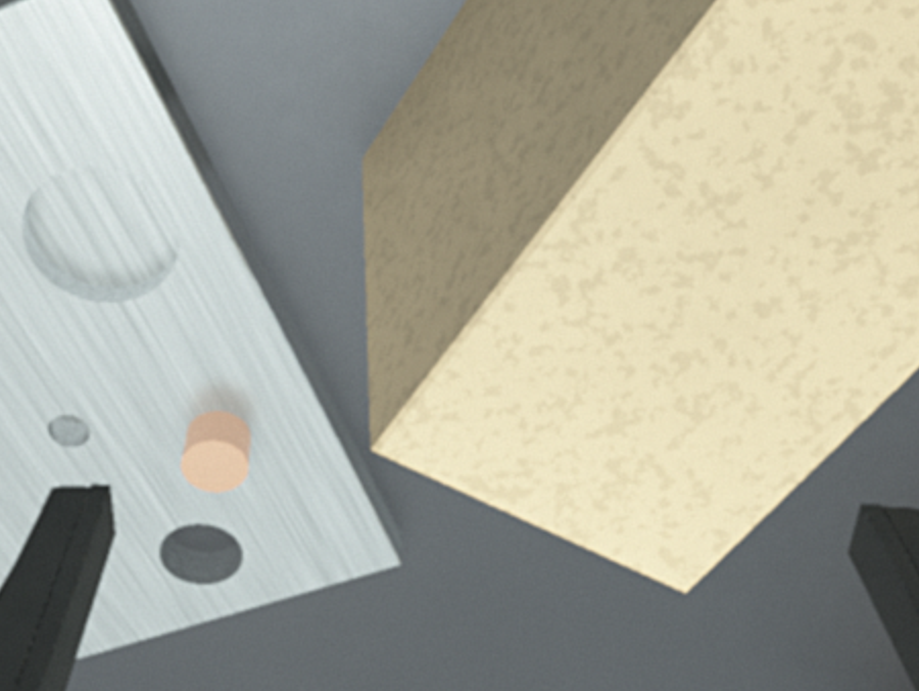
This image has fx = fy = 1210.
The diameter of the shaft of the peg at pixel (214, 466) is 15 millimetres.
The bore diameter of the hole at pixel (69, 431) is 9 millimetres.
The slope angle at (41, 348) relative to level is 0°.
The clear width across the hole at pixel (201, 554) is 21 millimetres.
